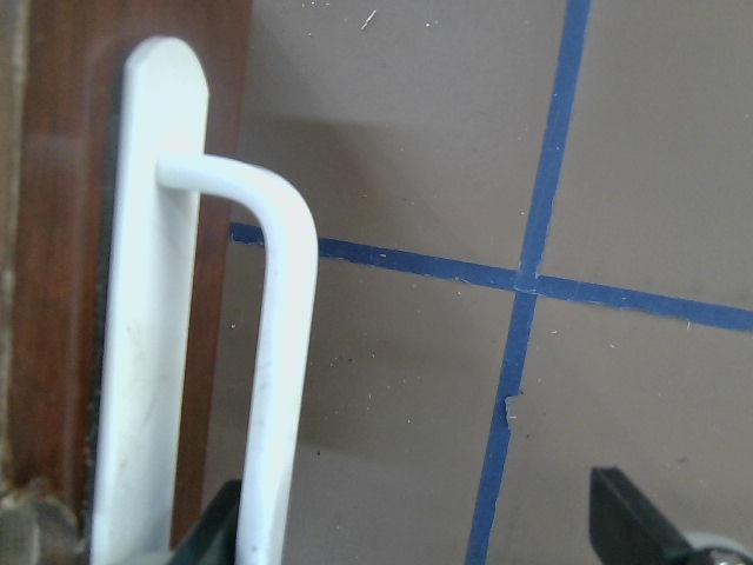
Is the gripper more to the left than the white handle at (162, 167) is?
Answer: no
